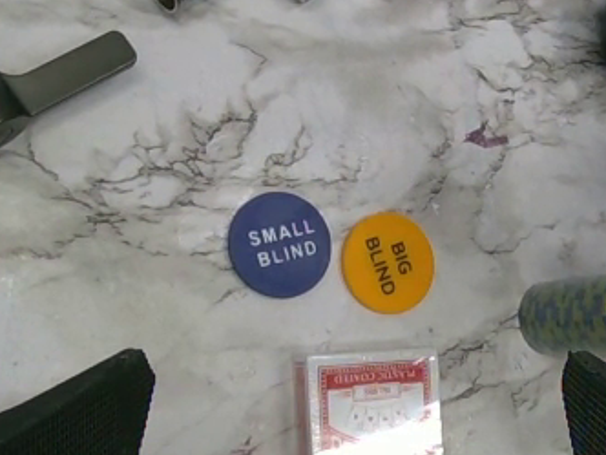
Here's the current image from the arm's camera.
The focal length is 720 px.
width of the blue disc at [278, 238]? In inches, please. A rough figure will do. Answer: About 2 in
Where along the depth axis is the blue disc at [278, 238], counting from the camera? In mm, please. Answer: About 321 mm
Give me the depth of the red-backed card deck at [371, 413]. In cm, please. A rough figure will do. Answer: About 32 cm
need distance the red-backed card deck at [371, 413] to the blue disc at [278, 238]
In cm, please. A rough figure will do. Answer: About 9 cm
